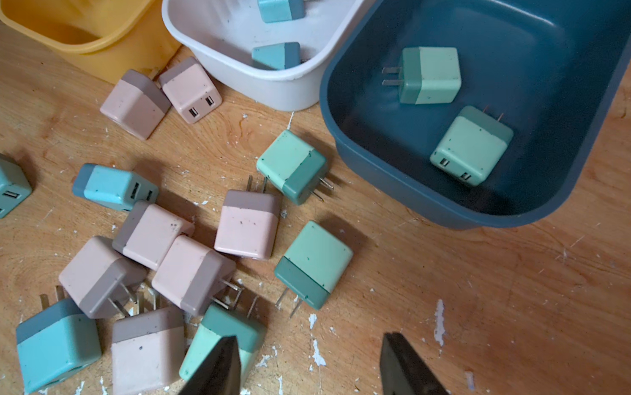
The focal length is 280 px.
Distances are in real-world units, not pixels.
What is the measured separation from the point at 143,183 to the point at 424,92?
24.5 cm

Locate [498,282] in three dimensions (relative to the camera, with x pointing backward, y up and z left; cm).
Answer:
(-21.3, -5.7, -13.4)

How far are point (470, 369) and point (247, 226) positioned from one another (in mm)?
180

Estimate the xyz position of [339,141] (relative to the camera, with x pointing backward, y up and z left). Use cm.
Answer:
(-18.4, 3.4, -1.5)

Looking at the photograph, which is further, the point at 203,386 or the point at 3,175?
the point at 3,175

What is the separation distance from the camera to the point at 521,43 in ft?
0.884

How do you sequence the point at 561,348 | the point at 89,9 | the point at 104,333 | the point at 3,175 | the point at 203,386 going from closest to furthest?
the point at 203,386 < the point at 561,348 < the point at 104,333 < the point at 3,175 < the point at 89,9

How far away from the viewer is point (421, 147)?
0.807 feet

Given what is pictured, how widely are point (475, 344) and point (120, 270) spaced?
0.854ft

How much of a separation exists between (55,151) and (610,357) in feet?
1.594

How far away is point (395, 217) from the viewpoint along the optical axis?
233mm

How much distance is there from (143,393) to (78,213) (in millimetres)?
164

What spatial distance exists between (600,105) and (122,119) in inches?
13.74

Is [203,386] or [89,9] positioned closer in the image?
[203,386]

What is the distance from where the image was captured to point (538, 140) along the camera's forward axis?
0.233 m

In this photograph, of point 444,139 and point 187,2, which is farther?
point 187,2

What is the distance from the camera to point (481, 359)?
7.87 inches

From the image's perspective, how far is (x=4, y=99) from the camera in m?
0.307

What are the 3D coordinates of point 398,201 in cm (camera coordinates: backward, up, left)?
(-22.2, -0.2, -6.4)

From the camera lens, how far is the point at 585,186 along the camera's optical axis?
0.749 ft

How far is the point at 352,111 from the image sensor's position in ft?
0.843

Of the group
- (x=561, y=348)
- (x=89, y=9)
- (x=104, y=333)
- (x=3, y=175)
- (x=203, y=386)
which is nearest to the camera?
(x=203, y=386)

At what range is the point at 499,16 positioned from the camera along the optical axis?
0.918ft
